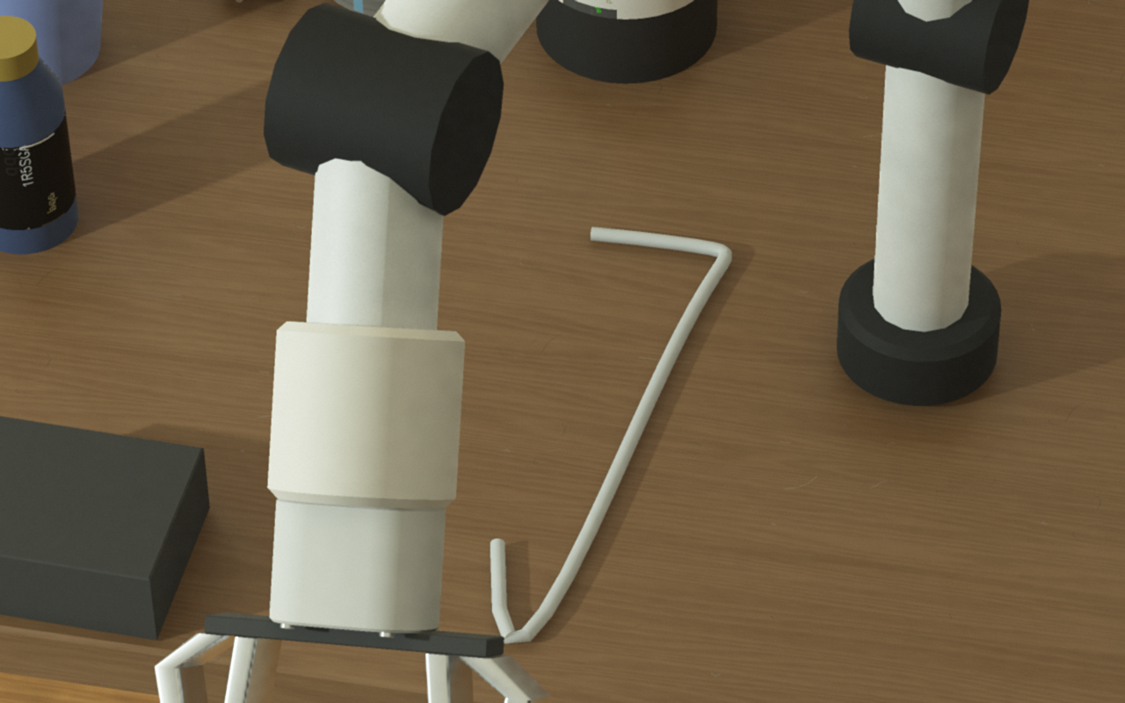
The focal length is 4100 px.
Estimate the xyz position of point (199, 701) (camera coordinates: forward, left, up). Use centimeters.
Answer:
(133.6, 11.9, -11.4)

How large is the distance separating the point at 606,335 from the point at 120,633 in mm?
271

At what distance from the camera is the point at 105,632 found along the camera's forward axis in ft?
5.611

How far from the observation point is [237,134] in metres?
1.936

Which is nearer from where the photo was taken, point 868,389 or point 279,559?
point 279,559

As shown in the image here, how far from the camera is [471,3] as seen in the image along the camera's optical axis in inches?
51.54

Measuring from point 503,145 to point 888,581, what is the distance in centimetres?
32.5

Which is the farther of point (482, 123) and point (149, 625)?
point (149, 625)

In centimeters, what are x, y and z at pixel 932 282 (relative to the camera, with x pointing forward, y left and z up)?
(176.4, -15.9, 3.0)

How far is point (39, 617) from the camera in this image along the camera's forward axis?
67.41 inches

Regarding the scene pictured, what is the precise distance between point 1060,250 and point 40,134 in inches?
18.33

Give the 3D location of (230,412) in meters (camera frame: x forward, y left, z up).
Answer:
(1.803, 0.146, -0.027)

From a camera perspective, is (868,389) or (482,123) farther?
(868,389)

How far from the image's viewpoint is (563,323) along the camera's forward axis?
1841mm

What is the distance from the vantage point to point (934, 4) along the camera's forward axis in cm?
165.2

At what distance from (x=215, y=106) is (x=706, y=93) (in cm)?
23.4

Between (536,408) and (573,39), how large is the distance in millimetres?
229

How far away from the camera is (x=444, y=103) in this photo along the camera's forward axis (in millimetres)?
1281

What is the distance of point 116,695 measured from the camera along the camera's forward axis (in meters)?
2.935

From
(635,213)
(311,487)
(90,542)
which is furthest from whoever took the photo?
(635,213)

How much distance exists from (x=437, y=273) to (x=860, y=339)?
0.504 meters

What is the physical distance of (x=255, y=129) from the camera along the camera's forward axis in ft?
6.360

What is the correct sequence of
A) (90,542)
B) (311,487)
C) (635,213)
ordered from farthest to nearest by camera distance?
(635,213)
(90,542)
(311,487)
